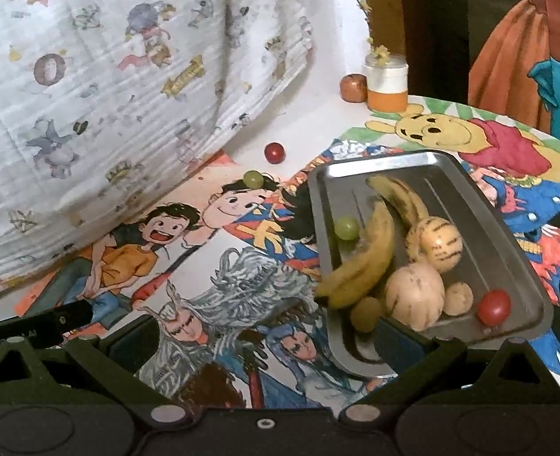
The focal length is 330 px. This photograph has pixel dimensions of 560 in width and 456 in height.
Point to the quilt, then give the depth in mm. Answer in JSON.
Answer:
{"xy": [62, 87], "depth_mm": 272}

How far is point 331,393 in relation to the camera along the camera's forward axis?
0.720 feet

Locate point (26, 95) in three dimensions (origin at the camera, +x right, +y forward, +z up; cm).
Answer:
(-25.6, 24.6, 13.8)

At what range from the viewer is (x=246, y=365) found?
240 mm

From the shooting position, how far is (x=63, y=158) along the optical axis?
0.303 m

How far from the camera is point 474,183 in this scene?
0.354 metres

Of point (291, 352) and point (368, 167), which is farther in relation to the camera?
point (368, 167)

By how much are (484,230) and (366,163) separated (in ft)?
0.605

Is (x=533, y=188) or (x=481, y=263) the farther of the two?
(x=533, y=188)

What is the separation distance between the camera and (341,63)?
66.3 centimetres

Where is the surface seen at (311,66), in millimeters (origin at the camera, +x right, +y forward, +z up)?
(64, 602, 320)

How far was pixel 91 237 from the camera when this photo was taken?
369 mm

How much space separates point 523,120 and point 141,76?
2.759ft

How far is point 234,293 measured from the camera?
30.4cm

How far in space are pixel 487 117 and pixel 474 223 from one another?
0.339 meters

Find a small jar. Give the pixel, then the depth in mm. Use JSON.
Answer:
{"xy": [387, 85], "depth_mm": 546}

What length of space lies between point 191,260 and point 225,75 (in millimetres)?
273

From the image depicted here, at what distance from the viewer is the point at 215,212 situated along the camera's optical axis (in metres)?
0.420

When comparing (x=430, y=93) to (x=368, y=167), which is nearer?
(x=368, y=167)
